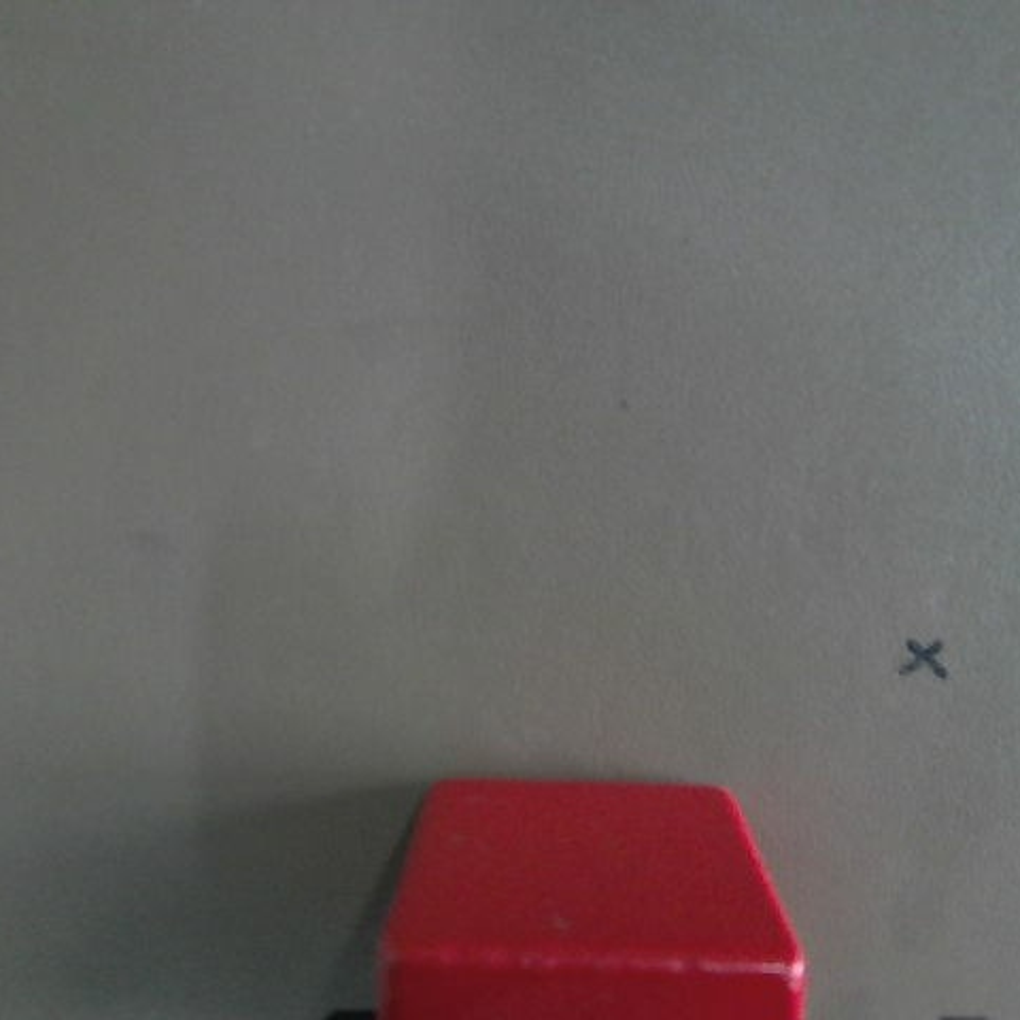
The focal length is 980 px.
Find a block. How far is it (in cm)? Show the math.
Location: (555, 902)
Opposite edges: (396, 899), (776, 899)
Span in the image = 776 - 396 = 380 px
Real span ≈ 4.8 cm
Depth = focal length · real span / span in the image = 980 · 4.8 / 380 = 12.4 cm
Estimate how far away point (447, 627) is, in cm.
16.3
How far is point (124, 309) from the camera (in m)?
0.15
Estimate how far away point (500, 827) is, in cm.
14.4
